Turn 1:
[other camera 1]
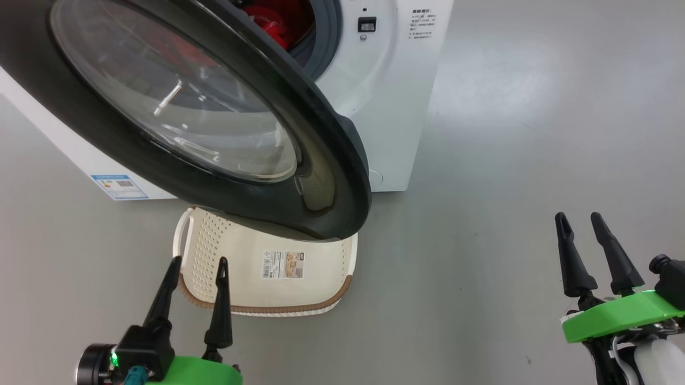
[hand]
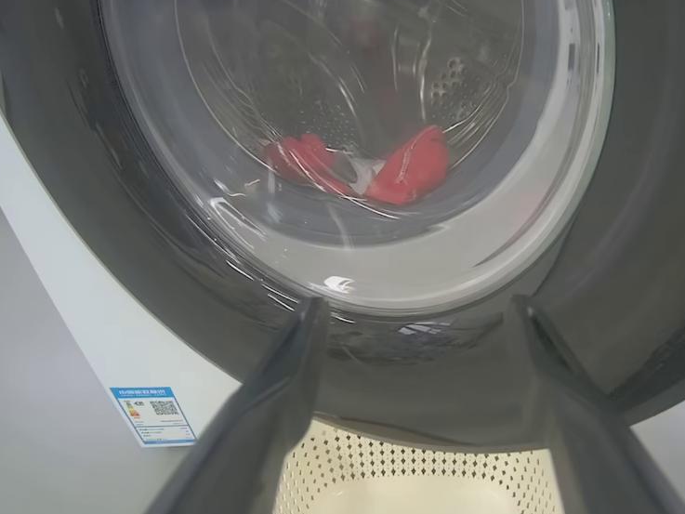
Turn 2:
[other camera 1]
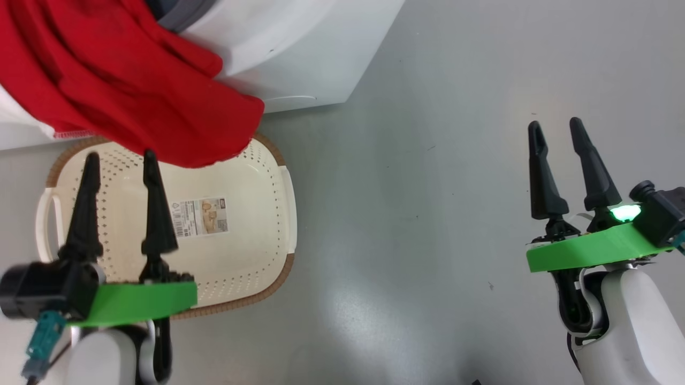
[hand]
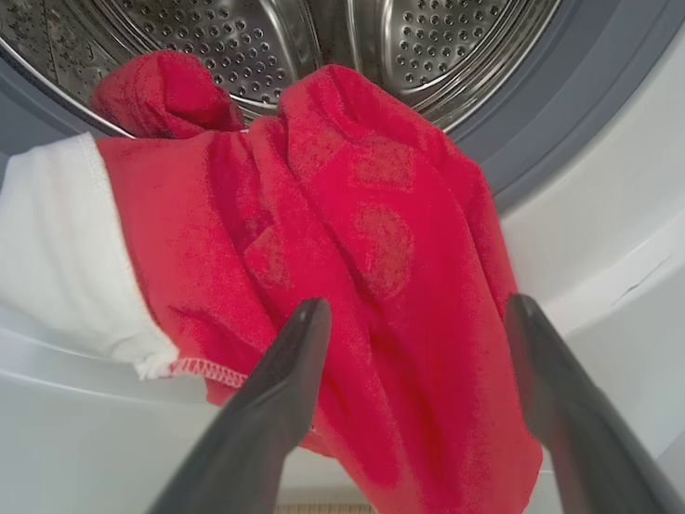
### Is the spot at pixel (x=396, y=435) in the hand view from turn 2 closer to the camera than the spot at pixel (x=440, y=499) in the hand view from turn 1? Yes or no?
yes

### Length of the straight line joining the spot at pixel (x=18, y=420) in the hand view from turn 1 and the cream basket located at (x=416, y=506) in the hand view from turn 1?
around 576 millimetres

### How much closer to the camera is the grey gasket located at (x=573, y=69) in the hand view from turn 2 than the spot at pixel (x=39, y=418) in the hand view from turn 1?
561 millimetres

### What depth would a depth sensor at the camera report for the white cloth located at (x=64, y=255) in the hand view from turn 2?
around 153 millimetres

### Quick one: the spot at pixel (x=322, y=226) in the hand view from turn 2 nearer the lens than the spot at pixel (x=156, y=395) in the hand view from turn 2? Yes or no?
yes

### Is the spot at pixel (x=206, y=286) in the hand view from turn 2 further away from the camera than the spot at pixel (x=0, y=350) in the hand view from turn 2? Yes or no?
no

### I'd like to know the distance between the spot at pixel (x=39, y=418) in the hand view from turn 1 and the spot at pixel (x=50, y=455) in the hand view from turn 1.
around 76 millimetres

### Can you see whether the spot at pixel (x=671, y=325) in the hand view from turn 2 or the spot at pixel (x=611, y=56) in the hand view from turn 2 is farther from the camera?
the spot at pixel (x=671, y=325) in the hand view from turn 2

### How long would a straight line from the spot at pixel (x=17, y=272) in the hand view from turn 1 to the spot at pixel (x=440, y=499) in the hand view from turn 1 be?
around 919 millimetres

